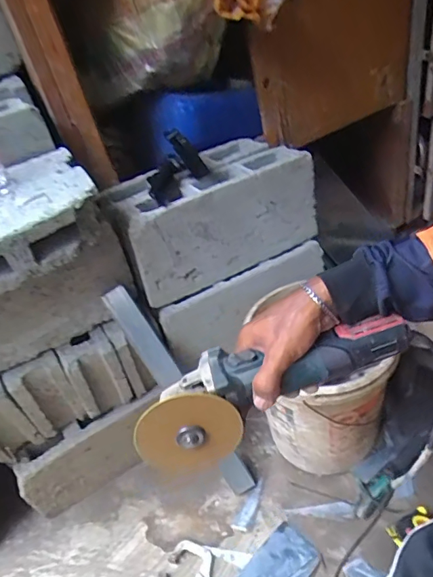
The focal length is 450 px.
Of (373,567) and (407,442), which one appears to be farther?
(407,442)

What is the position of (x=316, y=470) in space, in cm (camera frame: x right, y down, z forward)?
(22.1, 40.3, 98.6)

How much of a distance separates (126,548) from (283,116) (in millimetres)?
1052

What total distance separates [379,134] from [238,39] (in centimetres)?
55.0

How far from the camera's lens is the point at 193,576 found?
879 mm

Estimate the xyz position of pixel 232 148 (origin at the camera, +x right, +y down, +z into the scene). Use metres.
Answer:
(0.037, -0.312, 1.012)

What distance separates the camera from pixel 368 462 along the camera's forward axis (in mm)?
984

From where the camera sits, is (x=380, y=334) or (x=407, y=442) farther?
(x=407, y=442)

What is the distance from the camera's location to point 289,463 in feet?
3.393

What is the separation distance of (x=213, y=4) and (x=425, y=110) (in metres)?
0.735

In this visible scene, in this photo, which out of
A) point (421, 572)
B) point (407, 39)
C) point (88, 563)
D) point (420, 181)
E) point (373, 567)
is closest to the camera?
point (421, 572)

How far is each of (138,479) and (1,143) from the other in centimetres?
75.7

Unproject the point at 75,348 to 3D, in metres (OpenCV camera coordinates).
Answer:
(-0.269, 0.115, 0.882)

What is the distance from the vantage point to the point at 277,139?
3.810 feet

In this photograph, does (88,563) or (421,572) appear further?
(88,563)

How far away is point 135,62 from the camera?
92.8 cm

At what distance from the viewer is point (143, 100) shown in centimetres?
101.6

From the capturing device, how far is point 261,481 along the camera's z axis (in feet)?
3.329

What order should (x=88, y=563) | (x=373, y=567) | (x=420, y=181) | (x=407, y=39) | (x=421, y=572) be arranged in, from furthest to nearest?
(x=420, y=181), (x=407, y=39), (x=88, y=563), (x=373, y=567), (x=421, y=572)

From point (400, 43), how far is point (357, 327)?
3.607 ft

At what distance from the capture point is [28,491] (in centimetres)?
94.9

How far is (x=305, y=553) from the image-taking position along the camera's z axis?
0.443 metres

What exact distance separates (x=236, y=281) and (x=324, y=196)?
0.759 meters
